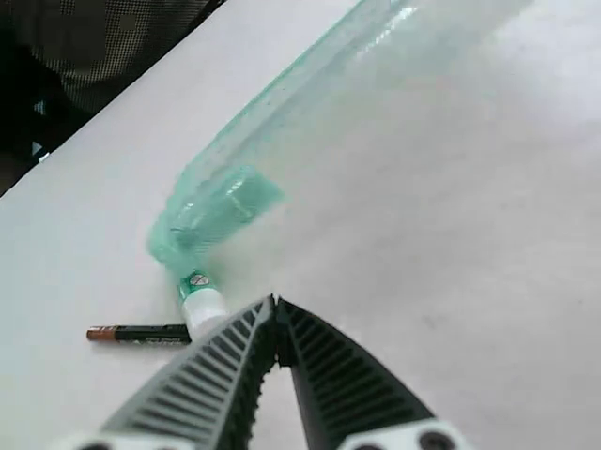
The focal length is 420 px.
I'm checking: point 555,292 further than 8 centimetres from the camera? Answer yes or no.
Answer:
Yes.
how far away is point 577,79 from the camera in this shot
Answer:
Approx. 19.4 centimetres.
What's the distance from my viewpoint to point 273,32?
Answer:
Approx. 33.4 centimetres.
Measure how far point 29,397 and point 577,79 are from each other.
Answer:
Approx. 37.2 centimetres.
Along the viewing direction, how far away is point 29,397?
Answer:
Approx. 28.6 centimetres.
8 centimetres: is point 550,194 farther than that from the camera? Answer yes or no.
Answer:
Yes.
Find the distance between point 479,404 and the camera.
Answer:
Approx. 15.7 centimetres.
